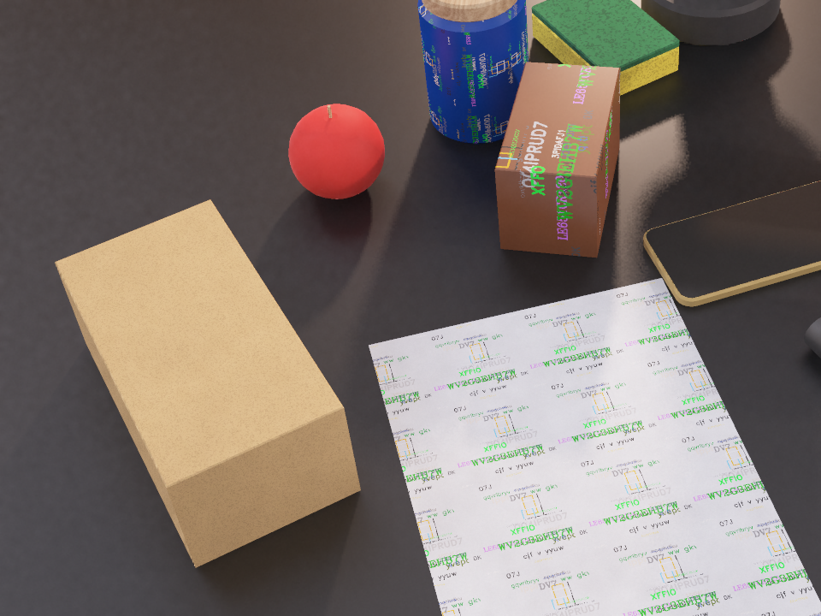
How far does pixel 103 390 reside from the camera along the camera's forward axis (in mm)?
993

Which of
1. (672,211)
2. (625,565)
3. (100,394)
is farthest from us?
(672,211)

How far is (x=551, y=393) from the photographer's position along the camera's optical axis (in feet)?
3.13

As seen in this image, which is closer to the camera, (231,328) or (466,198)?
(231,328)

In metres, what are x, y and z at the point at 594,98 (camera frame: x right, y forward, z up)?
(0.131, 1.035, 0.149)

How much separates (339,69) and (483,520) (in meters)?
0.47

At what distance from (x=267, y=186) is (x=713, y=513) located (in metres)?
0.44

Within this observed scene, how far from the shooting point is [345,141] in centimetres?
105.7

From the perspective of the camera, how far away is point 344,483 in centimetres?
90.1

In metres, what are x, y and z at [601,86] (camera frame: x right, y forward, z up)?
(0.137, 1.044, 0.159)

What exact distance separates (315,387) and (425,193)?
0.28 metres

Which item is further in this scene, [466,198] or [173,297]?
[466,198]

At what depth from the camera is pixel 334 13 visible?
50.07 inches

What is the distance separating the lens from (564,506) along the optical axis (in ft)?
2.92

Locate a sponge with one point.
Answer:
[607,38]

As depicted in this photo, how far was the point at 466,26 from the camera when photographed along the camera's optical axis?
104.9 cm

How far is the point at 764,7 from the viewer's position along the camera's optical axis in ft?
3.84

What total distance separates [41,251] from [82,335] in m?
0.10
